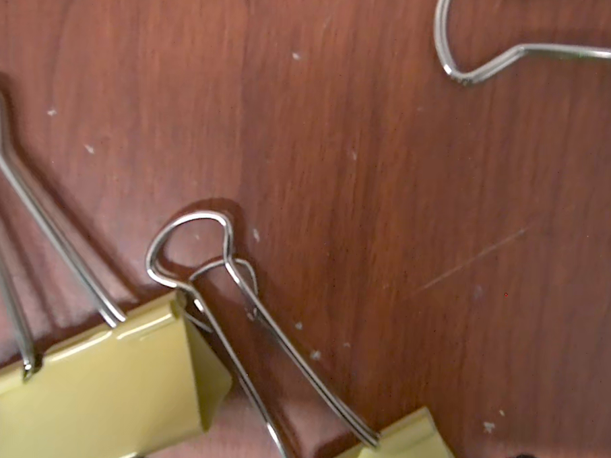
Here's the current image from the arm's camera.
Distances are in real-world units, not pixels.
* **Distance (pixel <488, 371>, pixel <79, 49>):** 4 inches
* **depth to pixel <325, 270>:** 4 inches
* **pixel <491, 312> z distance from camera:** 4 inches
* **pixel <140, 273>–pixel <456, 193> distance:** 3 inches
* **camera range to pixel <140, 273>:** 4 inches
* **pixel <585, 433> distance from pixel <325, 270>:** 3 inches
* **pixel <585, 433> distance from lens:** 4 inches
